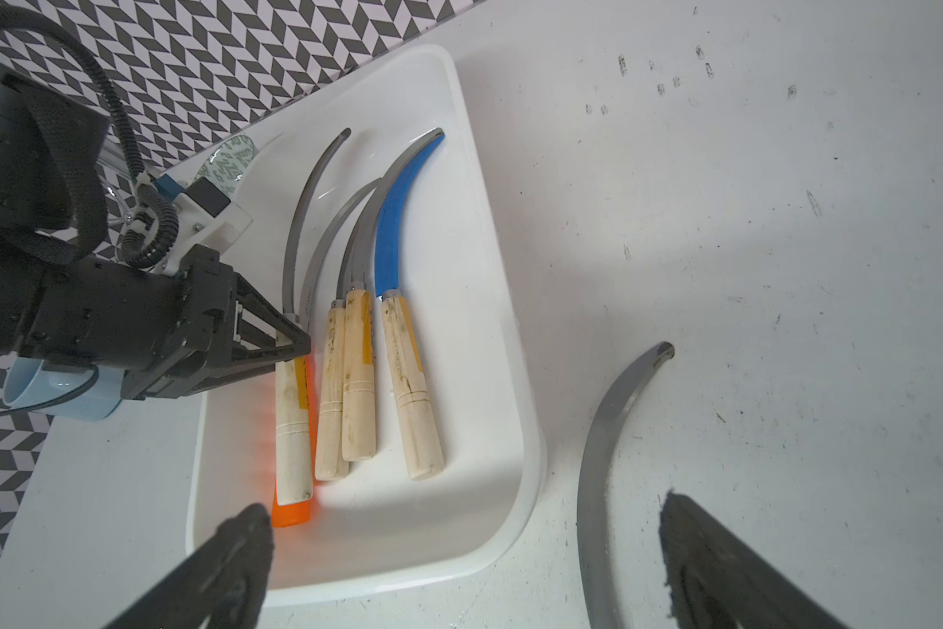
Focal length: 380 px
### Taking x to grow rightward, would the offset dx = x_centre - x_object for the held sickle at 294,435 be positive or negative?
positive

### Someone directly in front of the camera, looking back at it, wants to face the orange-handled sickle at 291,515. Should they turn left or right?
right

